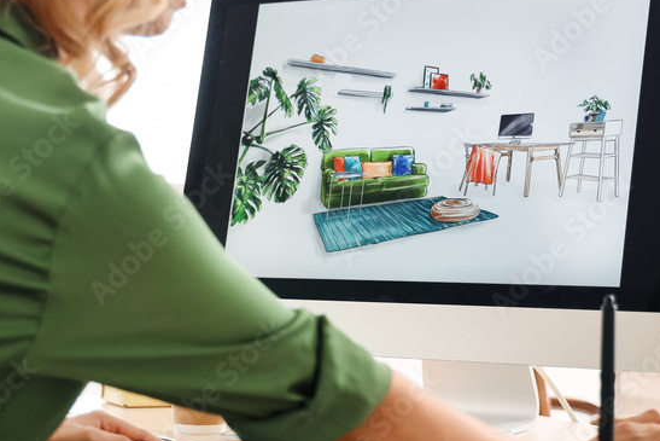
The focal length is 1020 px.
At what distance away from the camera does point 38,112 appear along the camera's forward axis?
0.71m

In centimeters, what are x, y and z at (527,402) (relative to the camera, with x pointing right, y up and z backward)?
(25, -23, -133)

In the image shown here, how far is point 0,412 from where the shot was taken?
0.74 meters

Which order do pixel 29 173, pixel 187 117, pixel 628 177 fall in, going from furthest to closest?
pixel 187 117 > pixel 628 177 > pixel 29 173

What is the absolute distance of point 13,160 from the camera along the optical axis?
2.28 feet

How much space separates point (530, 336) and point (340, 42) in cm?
44

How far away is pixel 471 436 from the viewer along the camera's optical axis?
0.82m

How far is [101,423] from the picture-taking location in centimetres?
106

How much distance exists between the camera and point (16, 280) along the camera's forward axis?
0.69 m

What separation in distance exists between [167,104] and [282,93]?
164cm

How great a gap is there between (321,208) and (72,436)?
1.34 ft

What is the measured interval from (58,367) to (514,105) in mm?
651

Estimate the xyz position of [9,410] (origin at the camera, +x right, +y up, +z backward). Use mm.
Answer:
(-237, -140, -742)

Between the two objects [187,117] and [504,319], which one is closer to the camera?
[504,319]

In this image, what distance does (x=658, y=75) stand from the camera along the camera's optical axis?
1107 millimetres

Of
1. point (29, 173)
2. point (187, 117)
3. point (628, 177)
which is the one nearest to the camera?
point (29, 173)

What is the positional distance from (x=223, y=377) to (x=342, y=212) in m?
0.54

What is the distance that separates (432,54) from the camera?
1219 mm

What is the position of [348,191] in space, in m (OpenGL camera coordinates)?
(0.02, 0.03, -1.23)

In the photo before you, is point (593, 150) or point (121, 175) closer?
point (121, 175)

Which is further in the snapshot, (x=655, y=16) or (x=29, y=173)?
(x=655, y=16)

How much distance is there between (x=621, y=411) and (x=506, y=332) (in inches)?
79.0

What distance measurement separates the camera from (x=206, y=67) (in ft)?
4.37
